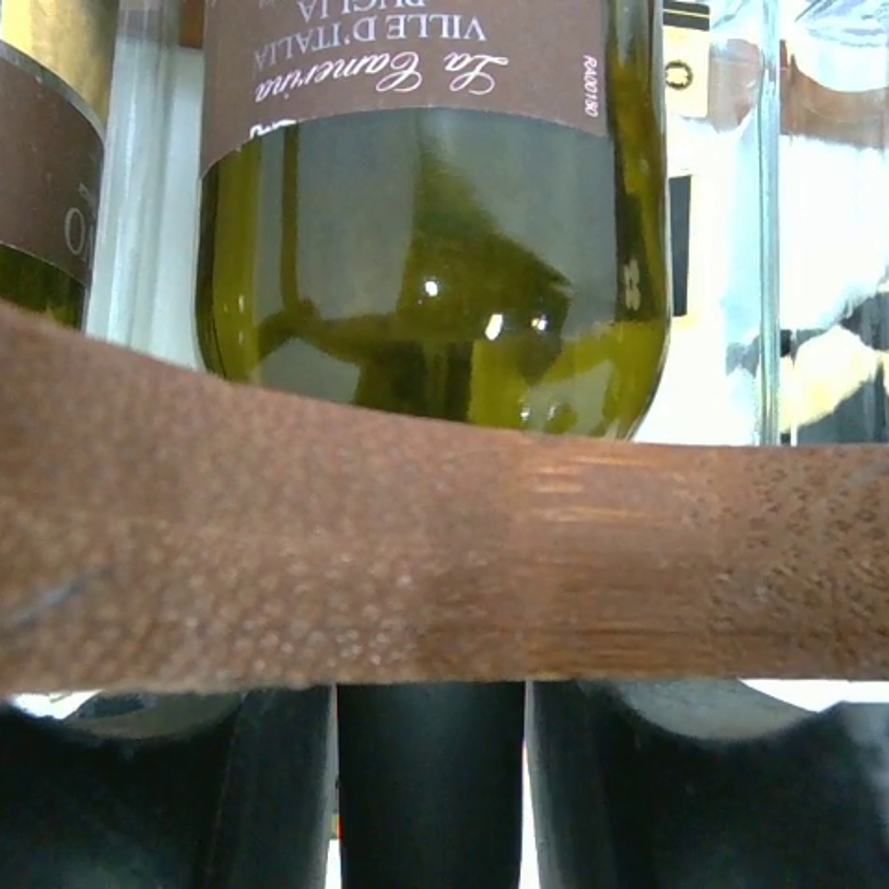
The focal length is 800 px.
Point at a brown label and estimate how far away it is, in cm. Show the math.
Position in the image: (313, 60)
Edge pixels: (206, 85), (604, 85)
Span in pixels = 604 - 206 = 398 px
Physical span ≈ 4.9 cm
Depth = focal length · physical span / span in pixels = 800 · 4.9 / 398 = 9.8 cm
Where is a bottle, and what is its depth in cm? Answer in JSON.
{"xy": [434, 239], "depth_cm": 8.8}
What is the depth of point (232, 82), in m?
0.098
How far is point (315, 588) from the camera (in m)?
0.062
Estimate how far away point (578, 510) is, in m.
0.068
